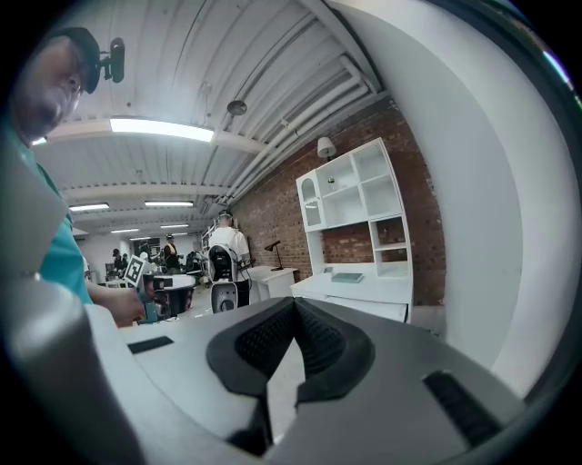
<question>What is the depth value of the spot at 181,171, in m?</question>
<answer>It's about 2.294 m away.</answer>
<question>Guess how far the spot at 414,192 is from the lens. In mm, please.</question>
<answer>That's 998 mm.</answer>
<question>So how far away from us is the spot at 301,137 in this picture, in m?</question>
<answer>The camera is 1.676 m from the spot at 301,137.</answer>
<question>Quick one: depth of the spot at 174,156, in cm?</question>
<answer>The camera is 182.0 cm from the spot at 174,156.</answer>
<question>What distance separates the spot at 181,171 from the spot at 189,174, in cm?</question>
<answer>I get 22.3 cm.</answer>
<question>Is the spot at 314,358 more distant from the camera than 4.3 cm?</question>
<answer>yes</answer>
